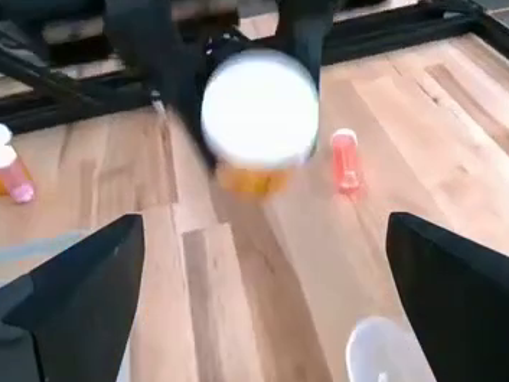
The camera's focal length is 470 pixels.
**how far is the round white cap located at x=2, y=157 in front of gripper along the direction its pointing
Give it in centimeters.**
32 centimeters.

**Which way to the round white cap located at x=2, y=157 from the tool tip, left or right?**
Left.

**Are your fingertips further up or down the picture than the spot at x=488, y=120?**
Down.

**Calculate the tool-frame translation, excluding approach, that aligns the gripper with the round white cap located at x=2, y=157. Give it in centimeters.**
Left by 23 centimeters, down by 11 centimeters.

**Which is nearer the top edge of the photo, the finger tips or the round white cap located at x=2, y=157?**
The round white cap located at x=2, y=157.

